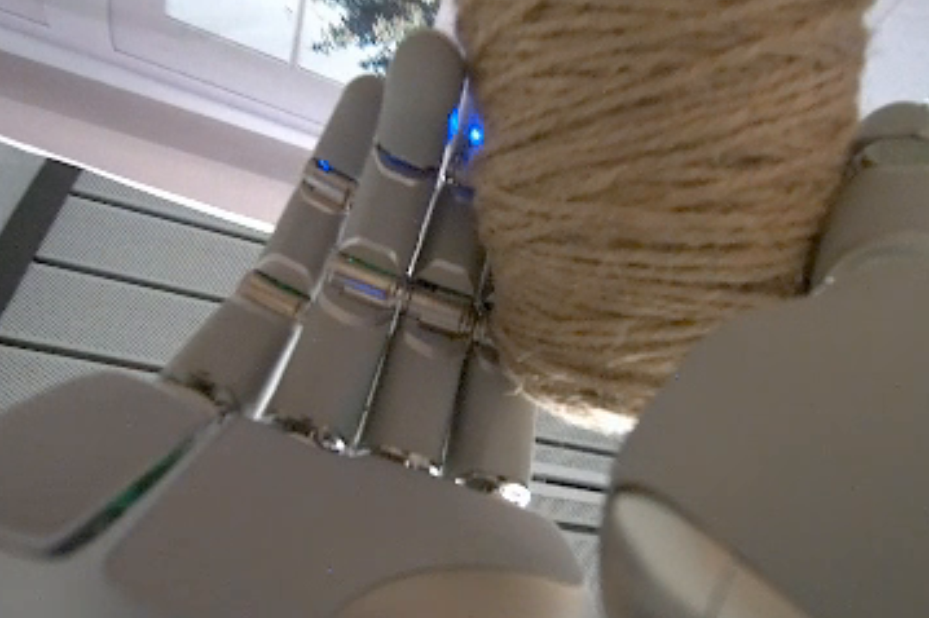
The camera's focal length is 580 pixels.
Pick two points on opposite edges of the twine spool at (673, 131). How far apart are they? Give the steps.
Actual size ≈ 5.6 cm
Edge pixels: (487, 131), (852, 131)
Size in the image = 852 - 487 = 365 px
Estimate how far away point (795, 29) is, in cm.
8.0
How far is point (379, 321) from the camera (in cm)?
10.4
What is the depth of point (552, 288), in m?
0.096
